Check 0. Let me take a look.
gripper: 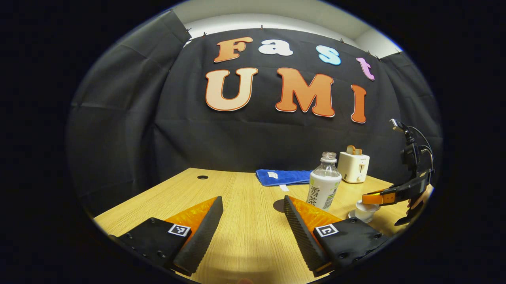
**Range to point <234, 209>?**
Around 30.1 centimeters.

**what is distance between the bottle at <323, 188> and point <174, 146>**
Around 70.3 centimeters.

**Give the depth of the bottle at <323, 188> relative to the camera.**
Around 17.8 centimeters.

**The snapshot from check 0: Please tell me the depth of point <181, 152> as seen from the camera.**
Around 61.9 centimeters.

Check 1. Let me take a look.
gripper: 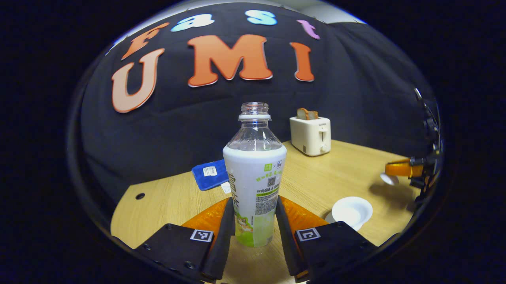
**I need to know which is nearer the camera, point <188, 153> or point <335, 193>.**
Point <335, 193>.

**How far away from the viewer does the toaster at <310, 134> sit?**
Around 42.5 centimeters.

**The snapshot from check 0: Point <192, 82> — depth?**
Around 59.6 centimeters.

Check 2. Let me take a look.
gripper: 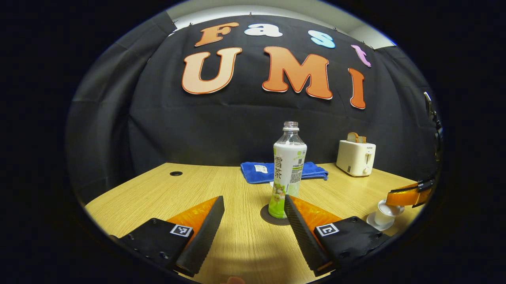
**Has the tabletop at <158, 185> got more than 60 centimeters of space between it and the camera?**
No.

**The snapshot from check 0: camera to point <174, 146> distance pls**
Around 60.2 centimeters.

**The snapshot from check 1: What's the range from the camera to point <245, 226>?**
Around 10.7 centimeters.

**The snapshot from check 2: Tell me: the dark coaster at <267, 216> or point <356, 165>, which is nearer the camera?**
The dark coaster at <267, 216>.

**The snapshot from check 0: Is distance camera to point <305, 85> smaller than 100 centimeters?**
Yes.

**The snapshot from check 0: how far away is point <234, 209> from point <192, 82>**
Around 73.9 centimeters.

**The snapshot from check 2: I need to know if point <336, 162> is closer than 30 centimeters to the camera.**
No.

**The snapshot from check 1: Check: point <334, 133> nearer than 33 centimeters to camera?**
No.

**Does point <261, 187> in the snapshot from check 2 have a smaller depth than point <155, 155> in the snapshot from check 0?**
Yes.

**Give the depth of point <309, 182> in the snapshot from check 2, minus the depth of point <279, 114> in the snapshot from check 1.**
-17.6 centimeters.

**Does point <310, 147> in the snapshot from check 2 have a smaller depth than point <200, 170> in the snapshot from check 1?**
No.

